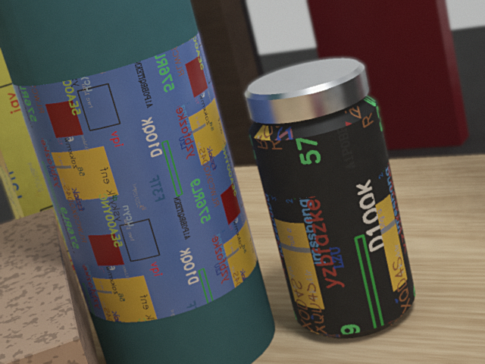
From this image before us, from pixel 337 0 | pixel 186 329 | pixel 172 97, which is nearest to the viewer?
pixel 172 97

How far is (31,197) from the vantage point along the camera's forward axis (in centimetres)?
56.8

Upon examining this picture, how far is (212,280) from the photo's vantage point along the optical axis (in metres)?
0.406

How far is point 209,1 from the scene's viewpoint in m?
2.243

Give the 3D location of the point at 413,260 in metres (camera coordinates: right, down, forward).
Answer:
(0.094, 0.043, 0.487)

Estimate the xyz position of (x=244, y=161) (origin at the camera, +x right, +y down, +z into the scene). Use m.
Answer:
(0.005, -0.056, 2.390)

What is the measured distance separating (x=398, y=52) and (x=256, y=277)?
2873mm

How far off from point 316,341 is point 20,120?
0.799 ft

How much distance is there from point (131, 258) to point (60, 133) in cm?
6.3

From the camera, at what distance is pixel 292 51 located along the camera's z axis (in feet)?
18.388

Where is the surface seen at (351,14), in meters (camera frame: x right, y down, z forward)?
(0.396, -0.608, 3.236)

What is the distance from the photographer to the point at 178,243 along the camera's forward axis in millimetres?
395

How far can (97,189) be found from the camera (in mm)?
386

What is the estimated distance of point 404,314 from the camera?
1.428ft

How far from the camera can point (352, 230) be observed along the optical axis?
1.317 ft

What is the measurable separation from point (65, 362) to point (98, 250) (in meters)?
0.063

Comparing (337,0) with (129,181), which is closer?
(129,181)

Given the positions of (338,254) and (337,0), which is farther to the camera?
(337,0)

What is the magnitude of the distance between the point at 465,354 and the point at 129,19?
20.4 cm

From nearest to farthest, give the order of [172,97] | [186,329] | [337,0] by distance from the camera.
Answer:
1. [172,97]
2. [186,329]
3. [337,0]

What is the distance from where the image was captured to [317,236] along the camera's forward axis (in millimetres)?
404

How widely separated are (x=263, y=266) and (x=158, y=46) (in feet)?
0.632
